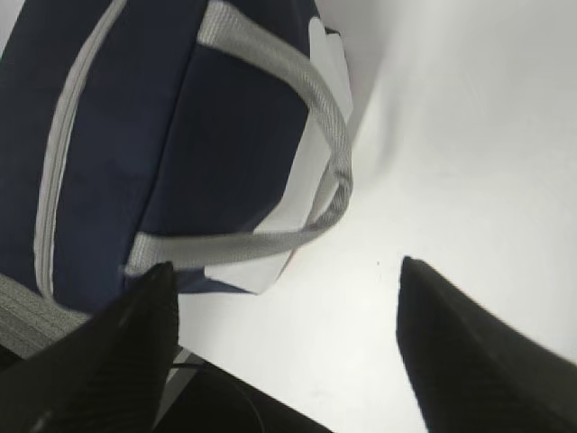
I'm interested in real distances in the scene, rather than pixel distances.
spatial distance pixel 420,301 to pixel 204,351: 37.2 cm.
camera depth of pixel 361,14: 37.1 cm.
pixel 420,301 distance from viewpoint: 10.2 cm.
